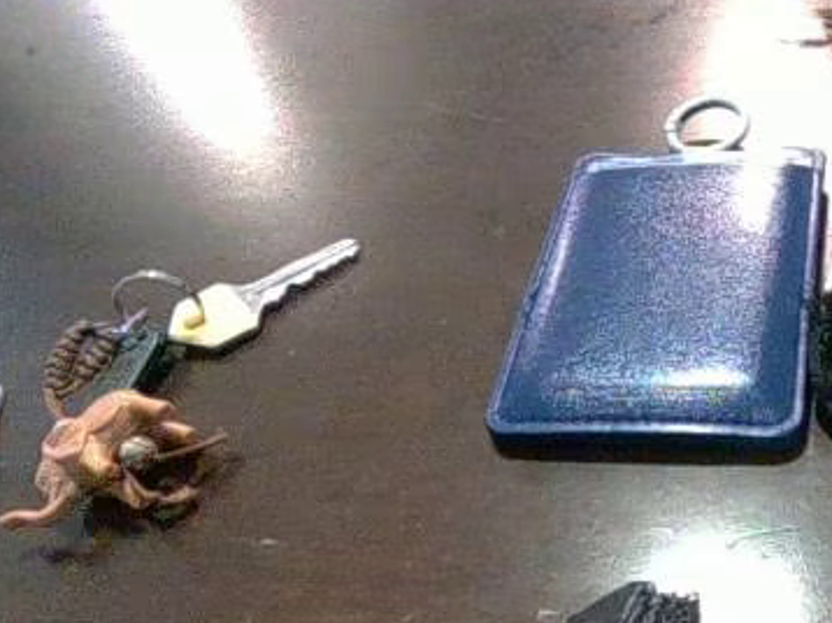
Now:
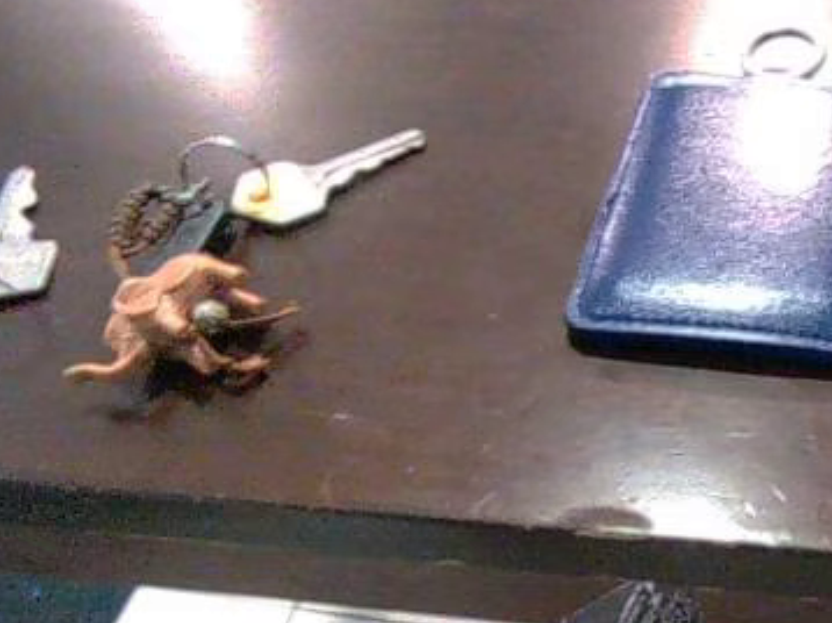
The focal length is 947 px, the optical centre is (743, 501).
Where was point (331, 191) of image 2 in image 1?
[264, 309]
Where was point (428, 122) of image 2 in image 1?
[368, 227]
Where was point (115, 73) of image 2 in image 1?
[69, 207]
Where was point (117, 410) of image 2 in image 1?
[55, 550]
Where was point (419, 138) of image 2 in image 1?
[352, 247]
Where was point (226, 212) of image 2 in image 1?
[162, 341]
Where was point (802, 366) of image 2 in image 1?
[724, 452]
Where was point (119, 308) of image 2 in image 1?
[48, 452]
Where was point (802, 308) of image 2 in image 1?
[721, 392]
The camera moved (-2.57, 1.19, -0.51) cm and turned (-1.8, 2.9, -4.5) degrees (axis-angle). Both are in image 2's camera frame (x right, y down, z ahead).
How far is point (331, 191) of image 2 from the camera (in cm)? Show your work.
Match in image 1: (264, 309)
Lens distortion: small
With the camera's turn undone = (264, 309) rotated by (1.8, -2.9, 4.5) degrees = (217, 232)
Shift in x = 217 - 331 = -114 px
Pixels from centre = 217 - 743 = -526 px
Depth = (focal length * move right - pixels from centre * move ahead) / shift = (947 * (-2.57) - (-526) * (-0.51)) / (-114) = (-2433.79 - 268.26) / (-114) = -2702.05 / (-114) = 23.7 cm
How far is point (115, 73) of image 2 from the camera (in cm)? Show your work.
Match in image 1: (69, 207)
Lens distortion: too large to triangulate
Depth by eye: about 27.5 cm
